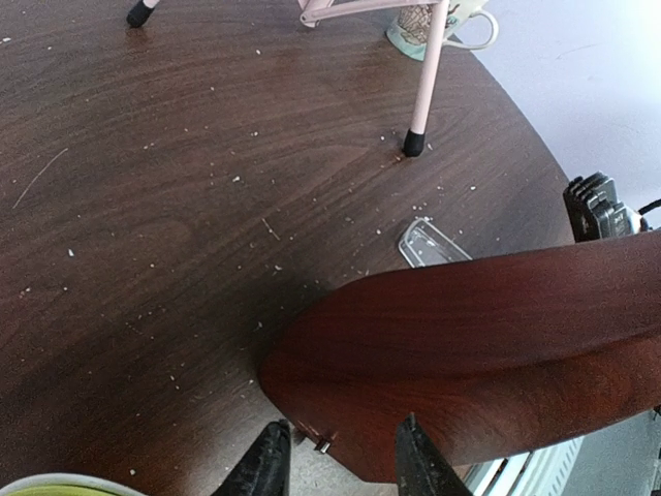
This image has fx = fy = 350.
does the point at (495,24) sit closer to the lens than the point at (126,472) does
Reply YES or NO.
NO.
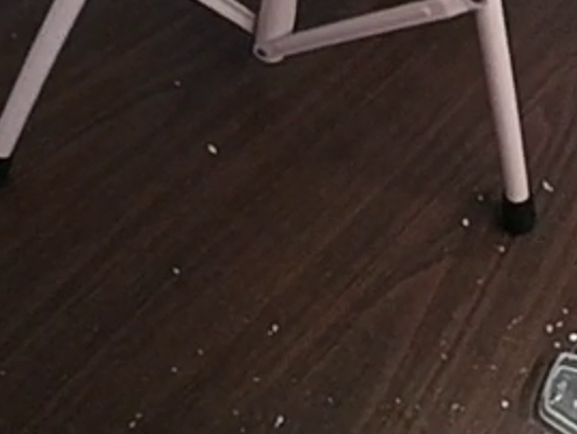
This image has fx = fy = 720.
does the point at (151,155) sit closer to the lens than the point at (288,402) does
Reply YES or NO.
NO.
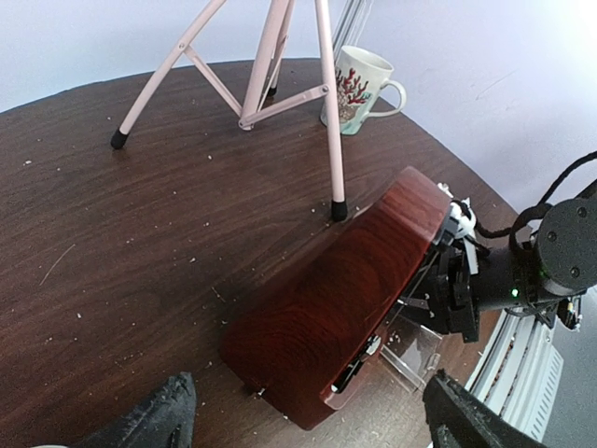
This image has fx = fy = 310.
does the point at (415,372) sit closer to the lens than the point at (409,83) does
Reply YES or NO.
YES.
